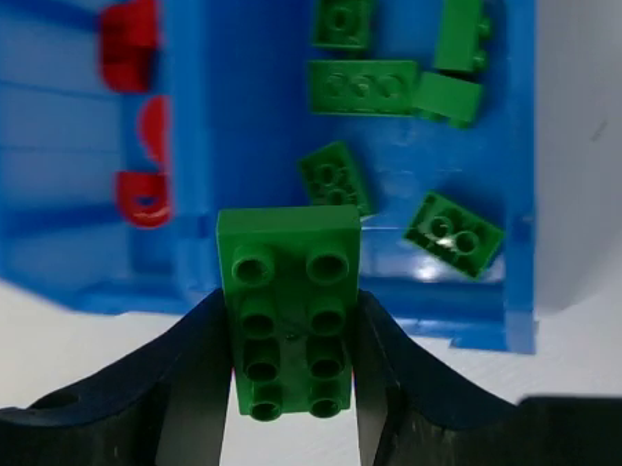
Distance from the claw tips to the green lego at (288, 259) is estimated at 1.1 in.
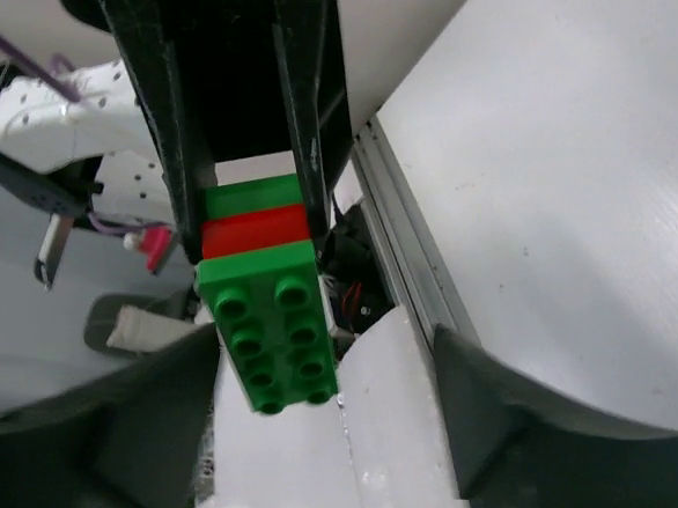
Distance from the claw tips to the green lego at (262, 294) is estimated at 1.4 in.
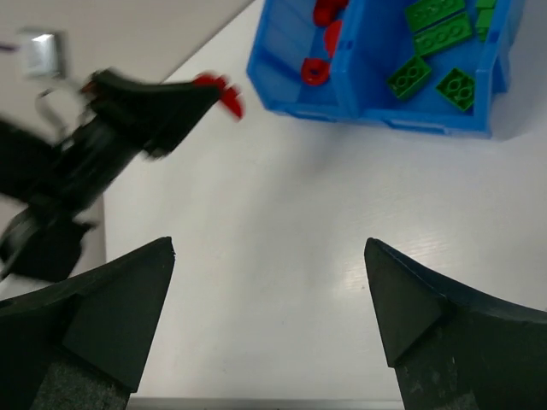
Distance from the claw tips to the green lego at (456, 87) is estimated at 13.6 in.
